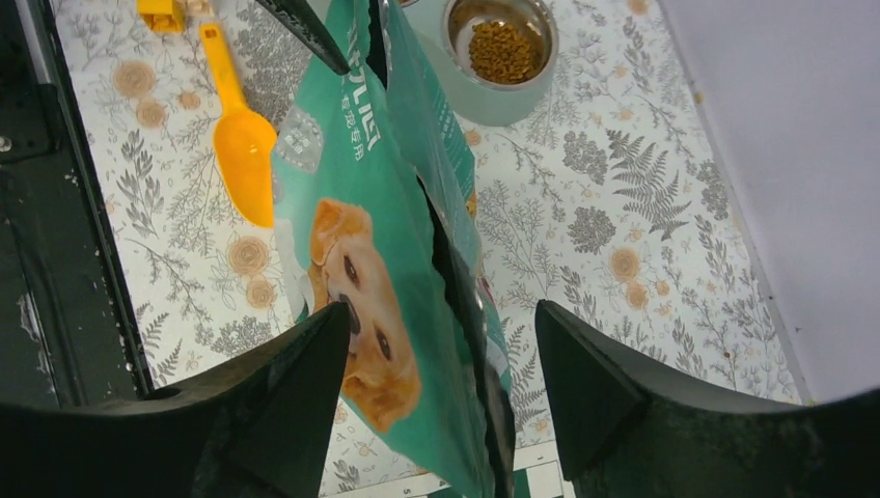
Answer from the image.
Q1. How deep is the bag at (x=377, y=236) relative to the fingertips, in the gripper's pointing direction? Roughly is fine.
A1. 4 centimeters

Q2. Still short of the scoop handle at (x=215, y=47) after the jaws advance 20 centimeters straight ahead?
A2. yes

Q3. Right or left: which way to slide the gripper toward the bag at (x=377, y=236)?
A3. left

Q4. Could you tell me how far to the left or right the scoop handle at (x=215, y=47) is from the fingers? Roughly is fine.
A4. 23 centimeters to the left

